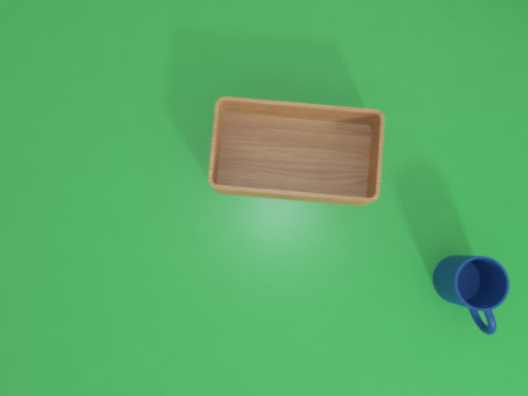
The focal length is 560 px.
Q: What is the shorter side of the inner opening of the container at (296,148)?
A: 4.3 in
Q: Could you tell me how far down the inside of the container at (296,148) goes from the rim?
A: 2.6 in
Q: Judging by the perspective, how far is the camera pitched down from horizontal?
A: 85°
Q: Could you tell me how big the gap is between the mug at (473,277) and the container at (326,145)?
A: 5.0 in
